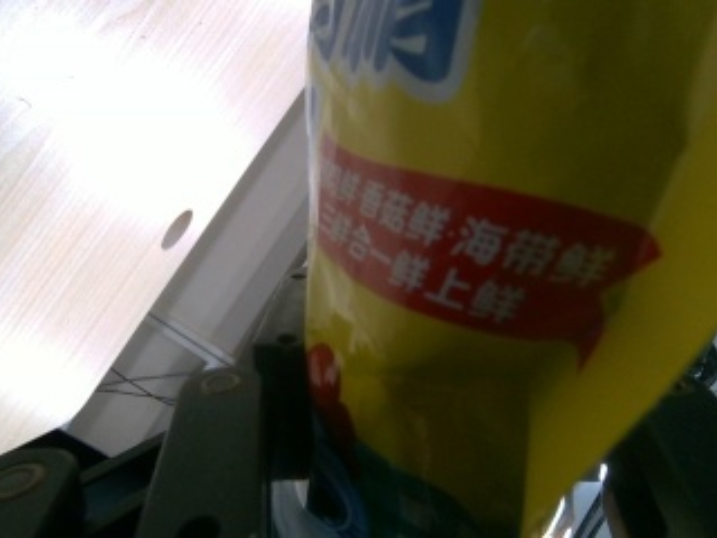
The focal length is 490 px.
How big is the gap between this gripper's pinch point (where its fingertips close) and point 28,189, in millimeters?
243

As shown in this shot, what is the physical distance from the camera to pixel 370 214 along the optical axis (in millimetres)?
55

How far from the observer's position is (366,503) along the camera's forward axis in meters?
0.066

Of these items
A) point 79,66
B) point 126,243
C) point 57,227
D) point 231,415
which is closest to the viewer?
point 231,415

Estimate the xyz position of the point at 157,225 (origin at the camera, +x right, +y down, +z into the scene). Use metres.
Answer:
(-0.180, -0.039, 0.440)

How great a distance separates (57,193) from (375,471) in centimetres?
29.4

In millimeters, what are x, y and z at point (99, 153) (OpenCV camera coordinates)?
(-159, -71, 301)

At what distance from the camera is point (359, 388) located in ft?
0.206

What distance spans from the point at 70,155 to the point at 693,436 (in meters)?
0.310

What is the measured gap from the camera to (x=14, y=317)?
0.316 metres

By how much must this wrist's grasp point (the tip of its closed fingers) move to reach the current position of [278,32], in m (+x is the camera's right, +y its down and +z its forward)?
(-0.081, -0.218, 0.319)

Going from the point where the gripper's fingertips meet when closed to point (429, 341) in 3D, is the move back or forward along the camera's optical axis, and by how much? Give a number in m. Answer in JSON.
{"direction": "back", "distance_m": 0.057}

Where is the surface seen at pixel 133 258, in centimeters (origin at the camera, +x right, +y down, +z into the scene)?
(-20.0, -0.9, 43.5)

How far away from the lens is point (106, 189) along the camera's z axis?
333mm

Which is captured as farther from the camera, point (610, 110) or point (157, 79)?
point (157, 79)

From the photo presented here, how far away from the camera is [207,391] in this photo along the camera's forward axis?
7.0 centimetres

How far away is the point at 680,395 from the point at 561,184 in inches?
1.69

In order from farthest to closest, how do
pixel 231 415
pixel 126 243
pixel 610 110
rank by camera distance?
pixel 126 243 → pixel 231 415 → pixel 610 110

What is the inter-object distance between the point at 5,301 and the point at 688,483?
352mm

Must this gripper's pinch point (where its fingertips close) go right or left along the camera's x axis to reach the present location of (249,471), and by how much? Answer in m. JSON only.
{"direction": "left", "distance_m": 0.024}

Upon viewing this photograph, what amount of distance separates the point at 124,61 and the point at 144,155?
3.58 inches

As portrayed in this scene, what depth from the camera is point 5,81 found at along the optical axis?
20.8 centimetres

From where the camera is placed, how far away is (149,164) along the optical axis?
365 millimetres

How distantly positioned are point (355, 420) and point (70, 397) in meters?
0.505

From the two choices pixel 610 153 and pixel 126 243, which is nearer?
pixel 610 153

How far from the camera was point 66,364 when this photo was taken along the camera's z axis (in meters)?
0.427

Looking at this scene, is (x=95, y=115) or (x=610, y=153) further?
(x=95, y=115)
